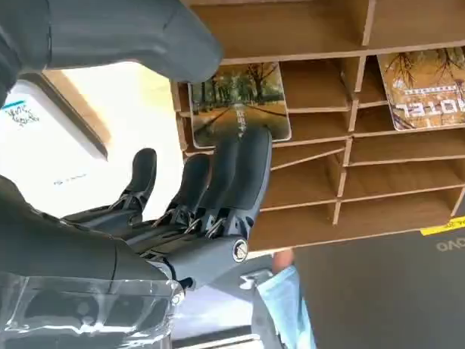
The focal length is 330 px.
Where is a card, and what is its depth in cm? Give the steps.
Position in the image: (238, 102)
Opposite edges: (191, 109), (284, 100)
Apparent size = √((284 − 191)² + (109 − 100)²) = 93 px
Physical size ≈ 5.5 cm
Distance from the camera = focal length × physical size ÷ apparent size = 330 × 5.5 ÷ 93 = 19.5 cm
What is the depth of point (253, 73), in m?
0.191
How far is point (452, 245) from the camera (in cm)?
32.9
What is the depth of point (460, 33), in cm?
19.3
